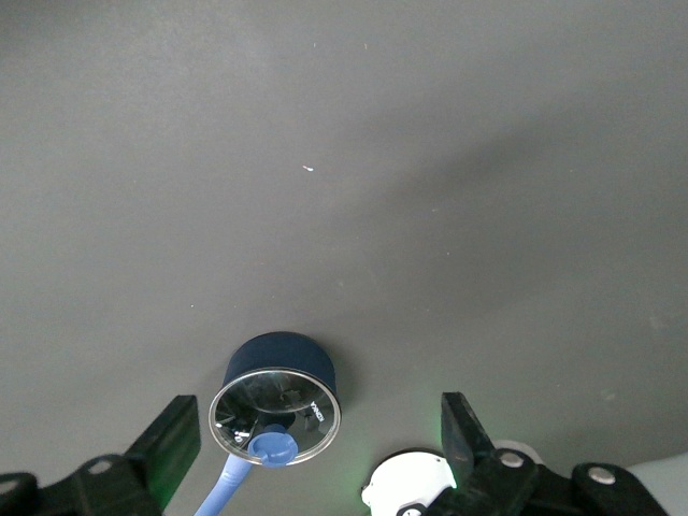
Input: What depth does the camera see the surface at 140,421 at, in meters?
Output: Roughly 0.642 m
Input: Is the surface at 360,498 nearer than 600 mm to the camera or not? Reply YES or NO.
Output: NO
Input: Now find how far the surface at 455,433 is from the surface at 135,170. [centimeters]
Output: Roughly 47.0 cm
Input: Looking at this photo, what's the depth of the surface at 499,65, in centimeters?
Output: Roughly 45.2 cm
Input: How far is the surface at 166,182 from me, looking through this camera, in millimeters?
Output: Roughly 483 mm
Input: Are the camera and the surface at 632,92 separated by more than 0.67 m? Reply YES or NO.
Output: NO
